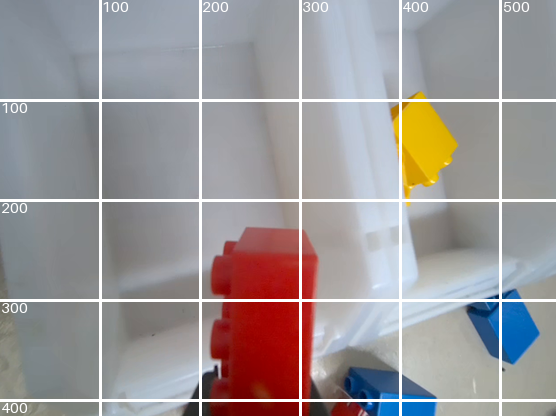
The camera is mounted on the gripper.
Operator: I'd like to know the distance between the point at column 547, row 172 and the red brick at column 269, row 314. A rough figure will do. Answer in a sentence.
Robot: From the point at column 547, row 172 to the red brick at column 269, row 314 it is 173mm.
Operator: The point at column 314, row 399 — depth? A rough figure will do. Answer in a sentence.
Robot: The distance from the camera to the point at column 314, row 399 is 78mm.
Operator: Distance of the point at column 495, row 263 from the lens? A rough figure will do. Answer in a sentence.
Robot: The camera is separated from the point at column 495, row 263 by 174mm.
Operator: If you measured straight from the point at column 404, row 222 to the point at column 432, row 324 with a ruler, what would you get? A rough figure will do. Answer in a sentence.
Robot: The actual distance between the point at column 404, row 222 and the point at column 432, row 324 is close to 134mm.
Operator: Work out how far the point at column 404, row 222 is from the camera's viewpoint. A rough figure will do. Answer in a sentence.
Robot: From where the picture was taken, the point at column 404, row 222 is about 116mm away.
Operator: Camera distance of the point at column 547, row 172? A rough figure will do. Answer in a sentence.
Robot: The range from the camera to the point at column 547, row 172 is 161mm.
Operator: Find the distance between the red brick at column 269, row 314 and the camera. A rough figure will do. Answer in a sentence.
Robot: The red brick at column 269, row 314 has a depth from the camera of 66mm.
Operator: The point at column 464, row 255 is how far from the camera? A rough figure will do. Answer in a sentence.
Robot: The image puts the point at column 464, row 255 at a depth of 195mm.
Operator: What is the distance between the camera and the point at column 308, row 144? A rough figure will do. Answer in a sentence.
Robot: The image puts the point at column 308, row 144 at a depth of 135mm.
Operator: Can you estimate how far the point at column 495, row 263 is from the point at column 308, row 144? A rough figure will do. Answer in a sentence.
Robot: From the point at column 308, row 144 to the point at column 495, row 263 it is 128mm.
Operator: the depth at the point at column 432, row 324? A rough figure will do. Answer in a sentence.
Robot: The depth of the point at column 432, row 324 is 213mm.
